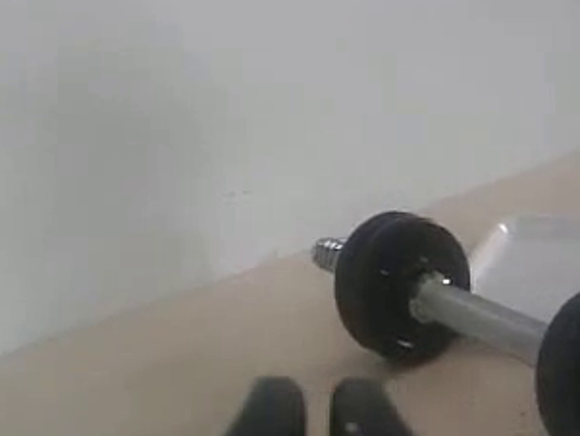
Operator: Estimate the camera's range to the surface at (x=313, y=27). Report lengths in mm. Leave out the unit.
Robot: 717
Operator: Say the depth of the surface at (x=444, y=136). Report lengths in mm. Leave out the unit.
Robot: 806
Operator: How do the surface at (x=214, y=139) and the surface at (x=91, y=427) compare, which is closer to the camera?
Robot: surface at (x=91, y=427)
